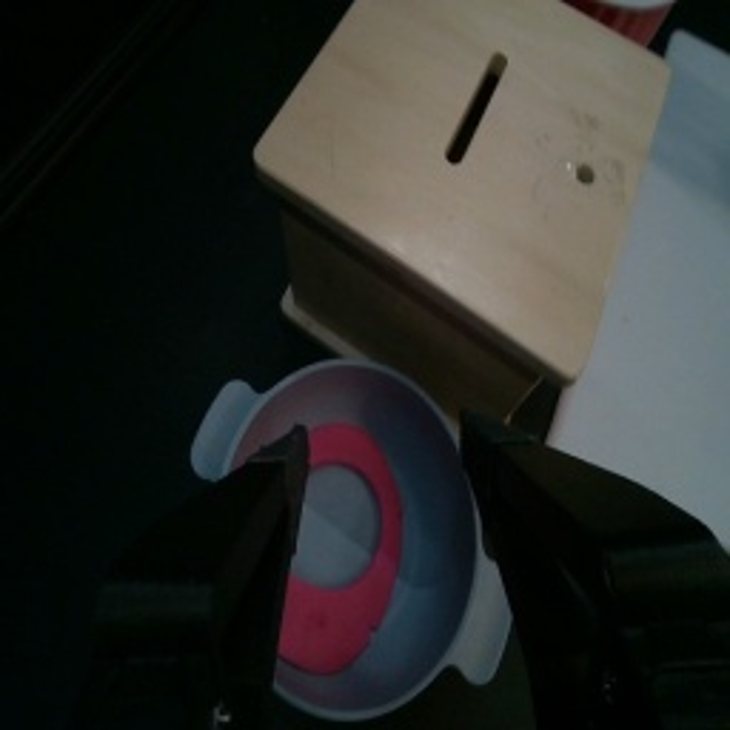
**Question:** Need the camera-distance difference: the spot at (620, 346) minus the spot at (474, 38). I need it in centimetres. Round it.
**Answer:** 6 cm

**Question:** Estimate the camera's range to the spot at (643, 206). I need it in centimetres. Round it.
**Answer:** 31 cm

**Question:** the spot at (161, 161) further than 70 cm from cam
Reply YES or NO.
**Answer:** NO

